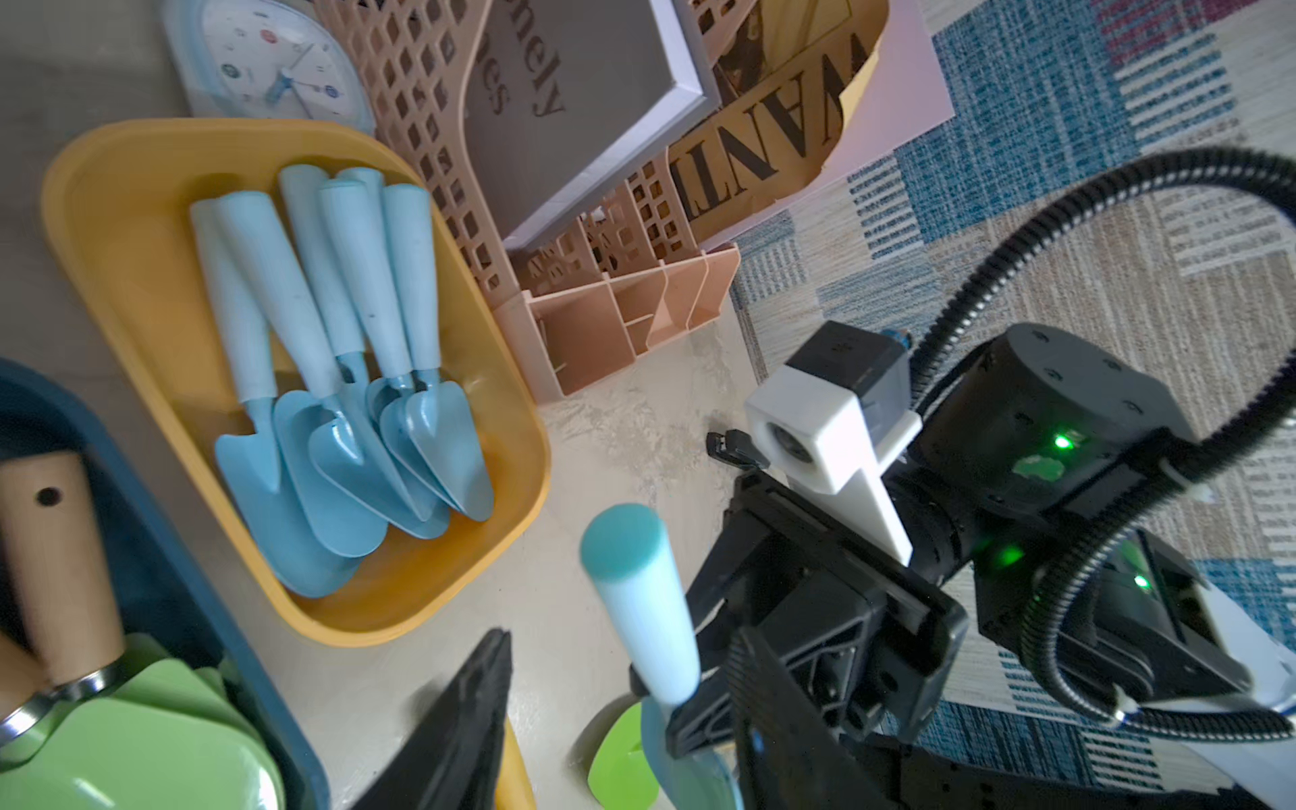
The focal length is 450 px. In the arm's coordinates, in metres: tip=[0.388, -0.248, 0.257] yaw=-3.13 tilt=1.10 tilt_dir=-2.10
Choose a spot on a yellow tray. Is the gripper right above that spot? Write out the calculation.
Yellow tray: at (126, 232)
Where the gripper would land: (362, 624)
Gap right in the picture: about -0.123 m
Gap up in the picture: about 0.156 m
Picture right, in the arm's axes = (cos(yaw), sin(yaw)) = (cos(-3.13), sin(-3.13)) = (-1.000, -0.012)
Picture up, in the arm's axes = (-sin(yaw), cos(yaw)) = (0.012, -1.000)
Move = gap right * picture right + gap up * picture up = -0.123 * (-1.000, -0.012) + 0.156 * (0.012, -1.000) = (0.125, -0.155) m
Target = tip + move = (0.388, -0.248) + (0.125, -0.155) = (0.513, -0.403) m
Length of the move = sqrt(0.125^2 + (-0.155)^2) = 0.199 m
Lined up (within 0.02 m)? 0.199 >= 0.02, so no
